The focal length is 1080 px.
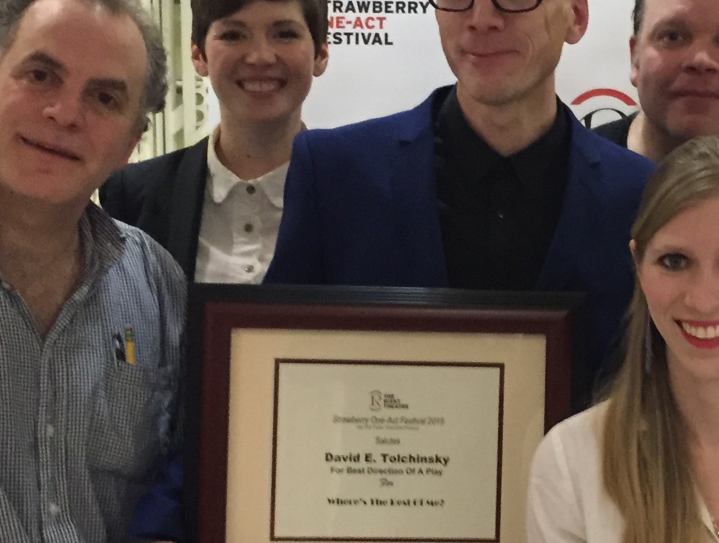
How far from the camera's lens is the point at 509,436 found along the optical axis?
1406mm

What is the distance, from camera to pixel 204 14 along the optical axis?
7.59 ft

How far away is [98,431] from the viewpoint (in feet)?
4.85

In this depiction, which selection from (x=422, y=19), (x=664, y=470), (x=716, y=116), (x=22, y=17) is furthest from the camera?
(x=422, y=19)

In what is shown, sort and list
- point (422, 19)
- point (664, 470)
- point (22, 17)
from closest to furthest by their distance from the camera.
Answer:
point (664, 470), point (22, 17), point (422, 19)

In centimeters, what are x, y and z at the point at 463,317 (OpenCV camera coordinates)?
(13, 6, 139)

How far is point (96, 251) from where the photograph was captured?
5.12 ft

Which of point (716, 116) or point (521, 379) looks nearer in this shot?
point (521, 379)

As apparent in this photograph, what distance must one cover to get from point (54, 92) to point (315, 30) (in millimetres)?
926

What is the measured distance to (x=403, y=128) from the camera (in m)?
1.63

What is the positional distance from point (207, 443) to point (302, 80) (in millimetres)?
1069

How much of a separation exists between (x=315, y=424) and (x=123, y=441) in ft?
0.90

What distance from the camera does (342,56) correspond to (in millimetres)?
3147

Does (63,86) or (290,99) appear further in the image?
(290,99)

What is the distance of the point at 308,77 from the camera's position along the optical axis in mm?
2316

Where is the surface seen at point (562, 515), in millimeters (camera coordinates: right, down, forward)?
(251, 302, 1299)

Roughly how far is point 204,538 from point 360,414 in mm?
260

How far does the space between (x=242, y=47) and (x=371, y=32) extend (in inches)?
37.2

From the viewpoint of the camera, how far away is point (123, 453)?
150 cm

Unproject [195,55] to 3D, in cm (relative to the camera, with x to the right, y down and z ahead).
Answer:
(-35, -47, 249)

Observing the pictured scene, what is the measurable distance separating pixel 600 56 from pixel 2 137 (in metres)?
2.04

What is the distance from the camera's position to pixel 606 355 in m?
1.51
